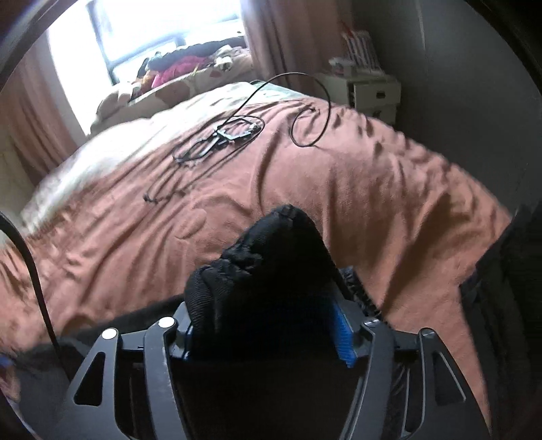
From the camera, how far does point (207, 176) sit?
0.436 meters

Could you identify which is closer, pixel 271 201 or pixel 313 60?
pixel 271 201

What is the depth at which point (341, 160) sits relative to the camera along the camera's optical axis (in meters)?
0.343

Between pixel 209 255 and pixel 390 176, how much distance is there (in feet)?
1.033

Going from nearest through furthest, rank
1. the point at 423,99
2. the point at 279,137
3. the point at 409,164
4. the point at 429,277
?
the point at 429,277, the point at 409,164, the point at 279,137, the point at 423,99

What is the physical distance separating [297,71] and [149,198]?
4.091 feet

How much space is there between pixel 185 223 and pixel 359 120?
0.519 meters

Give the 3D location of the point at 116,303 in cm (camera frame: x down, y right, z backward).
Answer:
(13.3, -25.9, -27.3)

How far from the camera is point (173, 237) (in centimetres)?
33.5

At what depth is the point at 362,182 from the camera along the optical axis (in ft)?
1.007

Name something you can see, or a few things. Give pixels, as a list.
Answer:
- cable (248, 117)

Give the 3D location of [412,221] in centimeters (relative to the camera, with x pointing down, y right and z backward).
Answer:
(-0.6, 21.2, -25.7)

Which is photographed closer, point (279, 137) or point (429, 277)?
point (429, 277)

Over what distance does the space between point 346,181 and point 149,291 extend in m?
0.359

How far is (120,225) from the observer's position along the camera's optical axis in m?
0.395

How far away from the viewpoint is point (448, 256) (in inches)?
8.61

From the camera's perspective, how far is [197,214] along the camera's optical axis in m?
0.358

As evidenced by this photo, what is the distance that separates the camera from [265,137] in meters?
0.478
